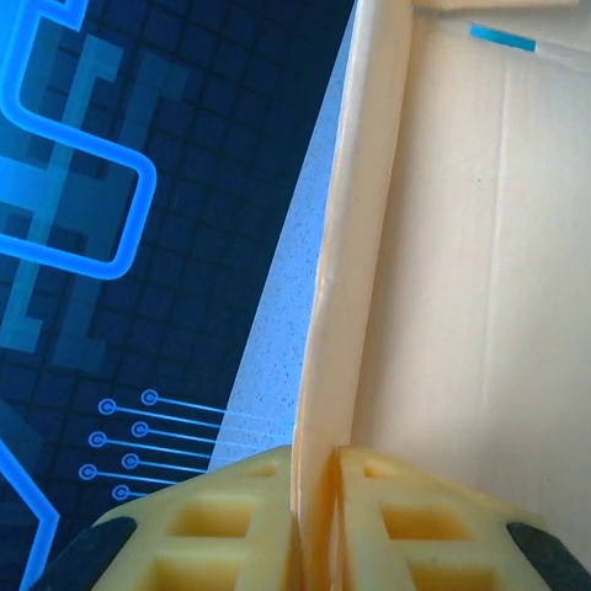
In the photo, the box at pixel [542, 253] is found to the right of the gripper.
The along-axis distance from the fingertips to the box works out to six centimetres.
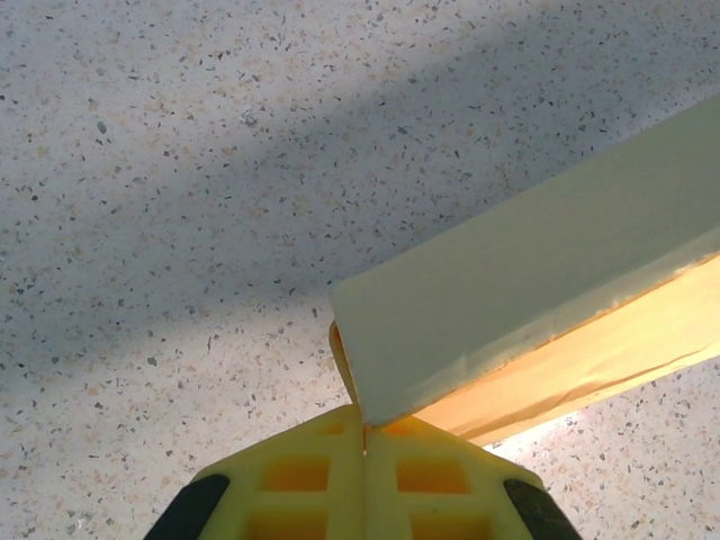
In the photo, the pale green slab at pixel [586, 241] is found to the right of the gripper.
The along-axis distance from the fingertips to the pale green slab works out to two centimetres.
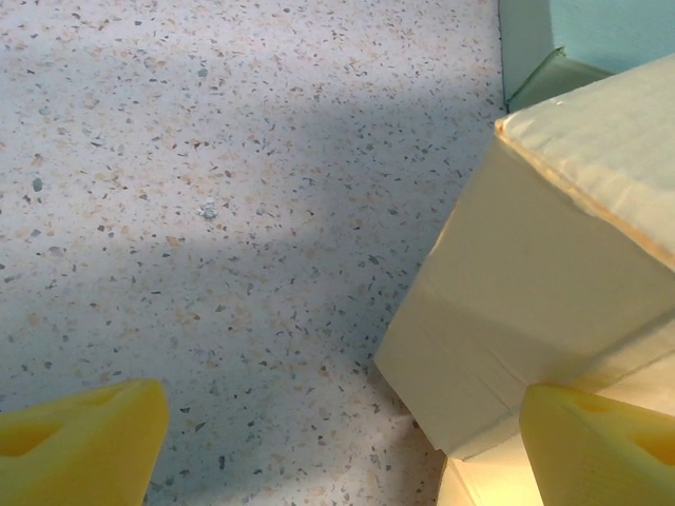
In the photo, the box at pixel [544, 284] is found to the right of the gripper.
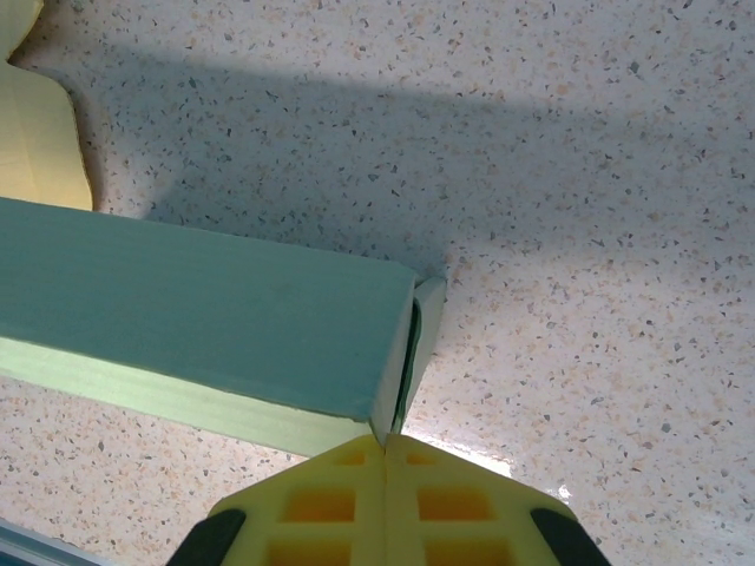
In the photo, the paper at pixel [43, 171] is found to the left of the gripper.
